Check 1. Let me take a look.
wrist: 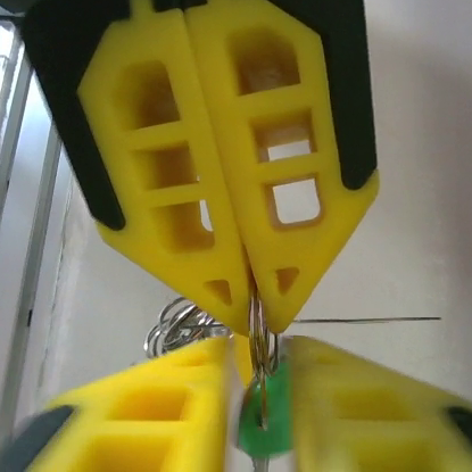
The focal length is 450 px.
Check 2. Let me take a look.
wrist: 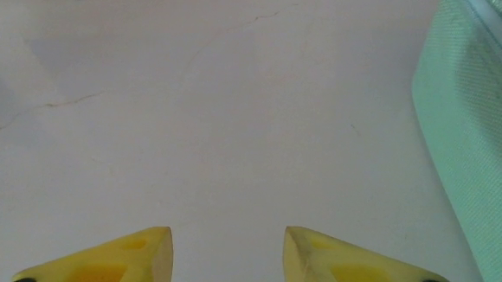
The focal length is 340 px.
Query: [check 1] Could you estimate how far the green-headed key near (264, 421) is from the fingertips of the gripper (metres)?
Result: Around 0.014 metres to the green-headed key near (264, 421).
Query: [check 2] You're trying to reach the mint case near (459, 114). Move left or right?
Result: Right.
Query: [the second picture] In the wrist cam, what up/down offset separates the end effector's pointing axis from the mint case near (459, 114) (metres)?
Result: Looks like 0.008 metres up.
